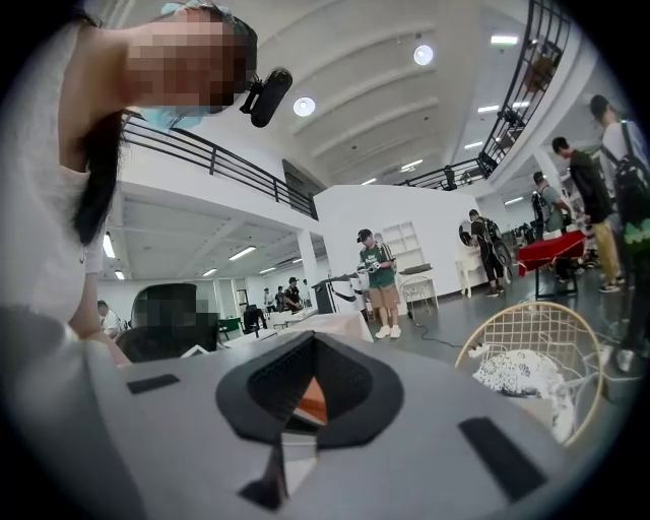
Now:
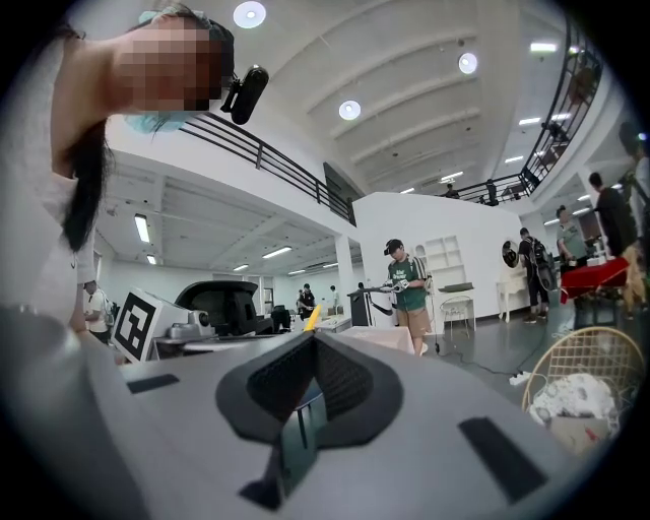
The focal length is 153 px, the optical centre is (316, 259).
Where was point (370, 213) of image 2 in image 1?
[331, 206]
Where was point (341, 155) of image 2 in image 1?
[301, 151]
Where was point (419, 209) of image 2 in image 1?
[376, 199]
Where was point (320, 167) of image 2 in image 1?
[279, 164]
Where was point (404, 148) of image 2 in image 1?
[363, 141]
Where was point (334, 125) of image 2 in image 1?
[292, 121]
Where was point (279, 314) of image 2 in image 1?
[252, 313]
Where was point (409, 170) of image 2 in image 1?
[370, 161]
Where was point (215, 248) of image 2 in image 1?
[181, 255]
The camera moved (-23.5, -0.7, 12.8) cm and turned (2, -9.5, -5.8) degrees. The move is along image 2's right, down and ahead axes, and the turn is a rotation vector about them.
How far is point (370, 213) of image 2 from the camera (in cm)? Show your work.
Match in image 1: (331, 206)
Lens distortion: small
Corrected for the turn = (331, 206) rotated by (-2, 9.5, 5.8) degrees = (362, 213)
Disparity in x = 362 - 370 = -8 px, too small to triangulate
Depth by eye ~ 379.7 cm
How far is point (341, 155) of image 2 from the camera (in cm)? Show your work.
Match in image 1: (301, 151)
Lens distortion: too large to triangulate
Depth by eye ~ 457.2 cm
